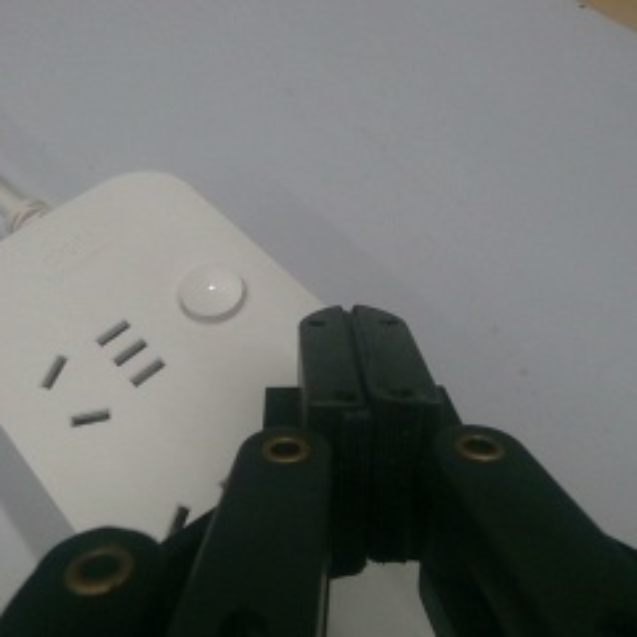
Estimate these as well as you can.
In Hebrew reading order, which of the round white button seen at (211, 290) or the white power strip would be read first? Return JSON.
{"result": "the round white button"}
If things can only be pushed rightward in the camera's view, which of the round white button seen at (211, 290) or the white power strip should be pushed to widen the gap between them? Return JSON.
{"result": "the round white button"}
